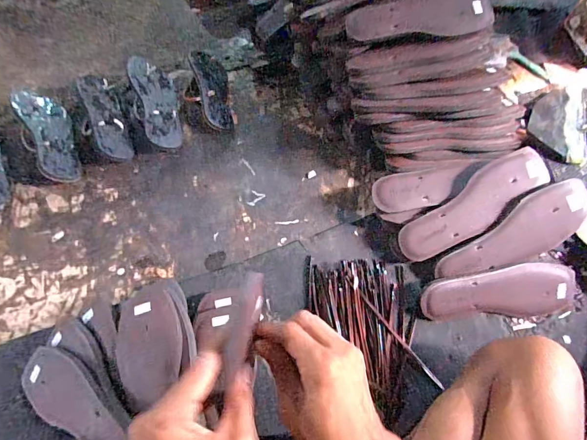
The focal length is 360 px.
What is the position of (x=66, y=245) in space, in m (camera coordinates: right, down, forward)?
(-0.410, 0.048, 0.694)

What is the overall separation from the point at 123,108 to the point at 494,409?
34.53 inches

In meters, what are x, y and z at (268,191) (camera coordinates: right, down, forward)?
(-0.047, -0.056, 0.717)

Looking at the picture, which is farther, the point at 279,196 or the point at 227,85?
the point at 227,85

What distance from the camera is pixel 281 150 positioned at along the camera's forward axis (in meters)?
0.756

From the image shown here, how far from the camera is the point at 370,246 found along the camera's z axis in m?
0.641

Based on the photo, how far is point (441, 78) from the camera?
0.609 metres

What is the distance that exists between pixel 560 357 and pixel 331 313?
0.302m

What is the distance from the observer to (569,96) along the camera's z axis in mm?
618

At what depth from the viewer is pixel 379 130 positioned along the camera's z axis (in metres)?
0.641

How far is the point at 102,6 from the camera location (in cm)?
105.5

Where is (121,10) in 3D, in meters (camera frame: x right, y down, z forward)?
(-0.464, -0.571, 1.048)

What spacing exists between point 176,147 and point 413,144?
479mm

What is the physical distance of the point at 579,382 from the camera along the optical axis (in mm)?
395

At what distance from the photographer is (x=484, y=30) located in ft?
1.964

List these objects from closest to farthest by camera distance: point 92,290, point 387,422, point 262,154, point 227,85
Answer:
point 387,422 < point 92,290 < point 262,154 < point 227,85

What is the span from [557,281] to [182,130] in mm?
759

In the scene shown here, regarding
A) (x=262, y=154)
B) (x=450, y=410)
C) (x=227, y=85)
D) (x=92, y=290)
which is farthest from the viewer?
(x=227, y=85)

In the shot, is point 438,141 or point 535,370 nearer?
point 535,370

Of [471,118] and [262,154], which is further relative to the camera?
[262,154]

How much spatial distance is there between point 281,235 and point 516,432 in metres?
0.444

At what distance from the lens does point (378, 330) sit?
549mm

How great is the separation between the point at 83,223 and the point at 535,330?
818 millimetres
